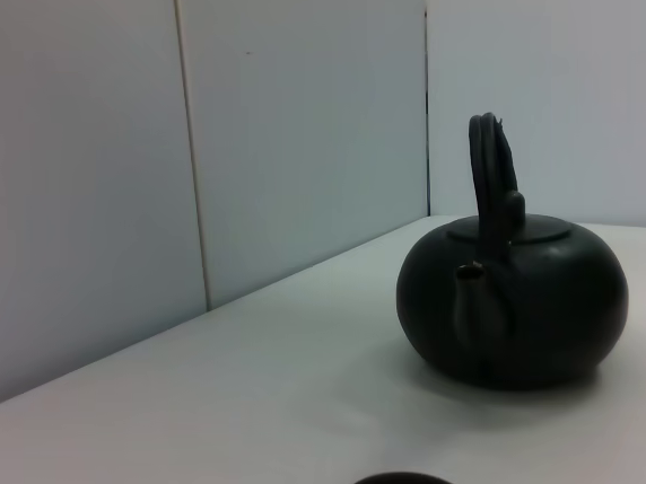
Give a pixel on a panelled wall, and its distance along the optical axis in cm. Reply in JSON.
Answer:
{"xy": [179, 148], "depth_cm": 54.1}

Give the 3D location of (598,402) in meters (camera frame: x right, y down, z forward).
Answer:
(0.150, 0.088, 0.383)

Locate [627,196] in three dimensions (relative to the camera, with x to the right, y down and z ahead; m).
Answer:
(0.330, -0.049, 0.764)

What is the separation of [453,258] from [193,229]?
0.247m

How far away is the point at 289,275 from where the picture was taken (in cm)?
67.0

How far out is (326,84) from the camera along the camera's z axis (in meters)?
0.691

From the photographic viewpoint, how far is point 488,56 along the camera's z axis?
813 mm

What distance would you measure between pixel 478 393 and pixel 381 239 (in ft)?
1.304

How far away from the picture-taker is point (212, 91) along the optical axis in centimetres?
56.6

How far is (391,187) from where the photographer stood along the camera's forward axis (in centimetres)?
81.2

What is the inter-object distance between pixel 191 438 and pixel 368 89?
1.587ft

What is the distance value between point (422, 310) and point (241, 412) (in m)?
0.121

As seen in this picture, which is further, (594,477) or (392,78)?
(392,78)

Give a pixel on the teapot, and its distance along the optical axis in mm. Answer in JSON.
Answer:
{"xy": [513, 308], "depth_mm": 366}

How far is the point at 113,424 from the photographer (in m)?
0.395

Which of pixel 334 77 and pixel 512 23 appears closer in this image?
pixel 334 77

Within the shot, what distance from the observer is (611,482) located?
31.0 centimetres

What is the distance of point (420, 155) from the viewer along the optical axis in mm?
862

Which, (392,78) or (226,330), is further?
(392,78)

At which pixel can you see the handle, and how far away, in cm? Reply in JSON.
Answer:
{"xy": [492, 176], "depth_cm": 37.4}
